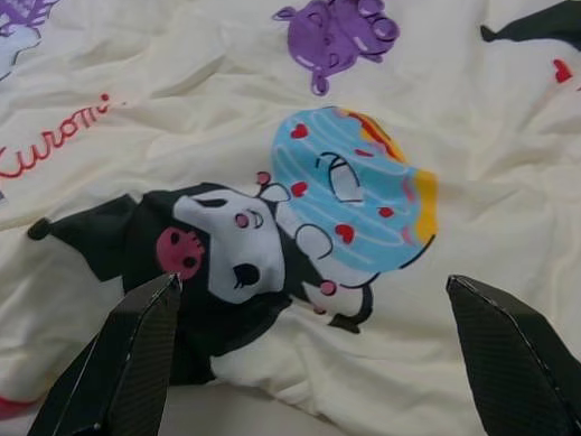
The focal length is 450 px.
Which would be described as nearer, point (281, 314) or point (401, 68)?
point (281, 314)

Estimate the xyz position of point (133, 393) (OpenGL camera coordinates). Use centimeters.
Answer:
(-2.6, -2.9, -7.4)

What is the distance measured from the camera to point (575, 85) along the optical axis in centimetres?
38.1

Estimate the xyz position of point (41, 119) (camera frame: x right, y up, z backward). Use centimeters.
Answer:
(-22.0, 8.7, -40.0)

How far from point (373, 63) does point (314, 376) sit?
0.269 m

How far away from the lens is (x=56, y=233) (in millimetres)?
329

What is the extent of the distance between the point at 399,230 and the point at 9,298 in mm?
296

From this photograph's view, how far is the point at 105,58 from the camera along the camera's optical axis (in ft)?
1.393

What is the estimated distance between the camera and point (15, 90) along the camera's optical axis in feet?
1.368

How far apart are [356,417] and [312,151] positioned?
18.3 centimetres

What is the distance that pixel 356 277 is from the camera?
304 mm

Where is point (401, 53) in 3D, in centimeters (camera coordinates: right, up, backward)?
(9.8, 14.6, -41.2)

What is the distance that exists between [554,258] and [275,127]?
0.711ft

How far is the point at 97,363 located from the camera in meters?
0.073

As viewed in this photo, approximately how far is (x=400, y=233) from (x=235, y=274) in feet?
0.379

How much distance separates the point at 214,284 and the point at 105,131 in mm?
175

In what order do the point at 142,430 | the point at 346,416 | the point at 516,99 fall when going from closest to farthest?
the point at 142,430, the point at 346,416, the point at 516,99

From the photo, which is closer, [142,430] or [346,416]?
[142,430]

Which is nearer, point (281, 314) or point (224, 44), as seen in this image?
point (281, 314)

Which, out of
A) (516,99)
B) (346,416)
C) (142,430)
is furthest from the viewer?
(516,99)

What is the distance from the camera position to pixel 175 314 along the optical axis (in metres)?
0.105

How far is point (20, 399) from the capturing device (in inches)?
12.95

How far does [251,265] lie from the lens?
311mm
